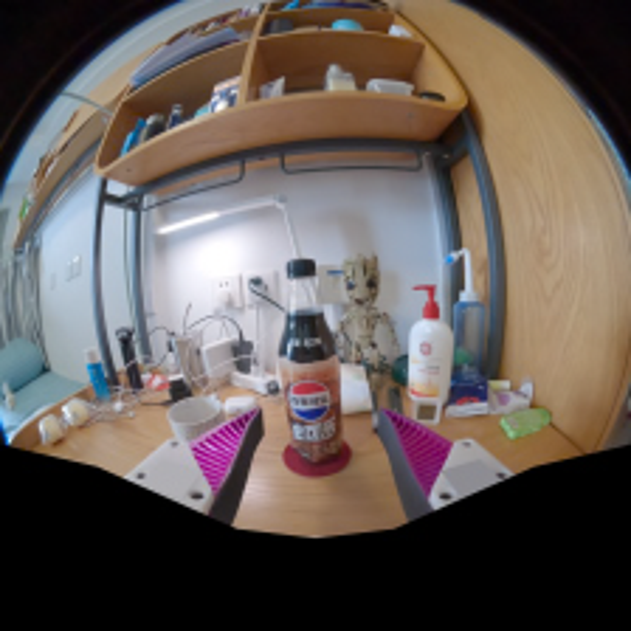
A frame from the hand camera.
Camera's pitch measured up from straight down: 80 degrees
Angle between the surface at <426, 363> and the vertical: 2 degrees
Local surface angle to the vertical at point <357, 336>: 6 degrees
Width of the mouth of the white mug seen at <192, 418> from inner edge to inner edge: 76 mm
